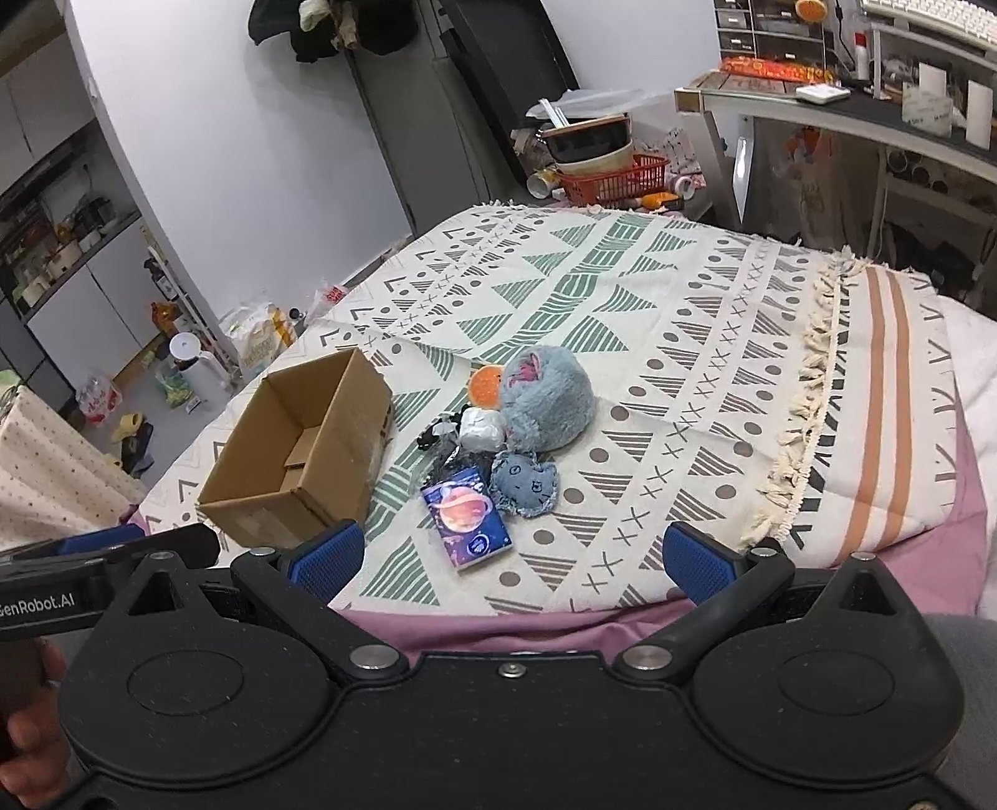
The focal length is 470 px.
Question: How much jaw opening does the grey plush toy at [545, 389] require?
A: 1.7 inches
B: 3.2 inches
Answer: B: 3.2 inches

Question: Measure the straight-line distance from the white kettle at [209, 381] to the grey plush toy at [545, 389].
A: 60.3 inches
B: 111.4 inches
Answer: A: 60.3 inches

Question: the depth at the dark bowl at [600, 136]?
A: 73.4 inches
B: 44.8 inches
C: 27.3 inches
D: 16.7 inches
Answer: C: 27.3 inches

